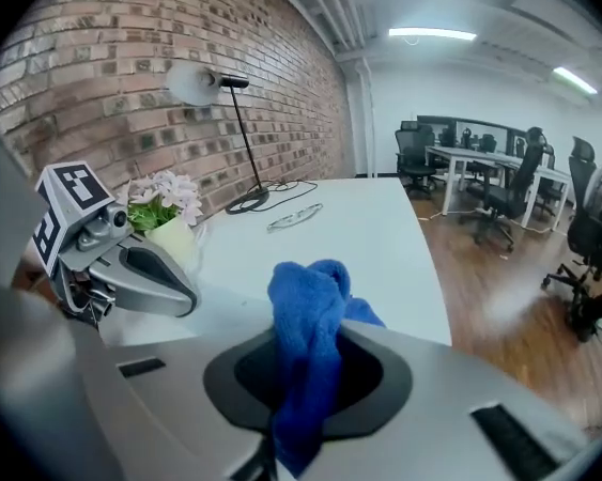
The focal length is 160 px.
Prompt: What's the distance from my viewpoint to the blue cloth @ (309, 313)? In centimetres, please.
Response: 7.4 centimeters

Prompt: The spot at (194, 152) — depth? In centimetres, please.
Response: 43.3 centimeters

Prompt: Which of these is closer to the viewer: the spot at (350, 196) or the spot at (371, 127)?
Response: The spot at (350, 196)

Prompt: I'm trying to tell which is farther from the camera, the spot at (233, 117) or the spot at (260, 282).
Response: The spot at (233, 117)

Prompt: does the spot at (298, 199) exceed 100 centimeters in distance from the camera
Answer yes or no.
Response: No

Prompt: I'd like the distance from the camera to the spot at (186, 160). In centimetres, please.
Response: 41.8 centimeters

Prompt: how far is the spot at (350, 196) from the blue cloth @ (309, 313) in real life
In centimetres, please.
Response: 42.2 centimeters

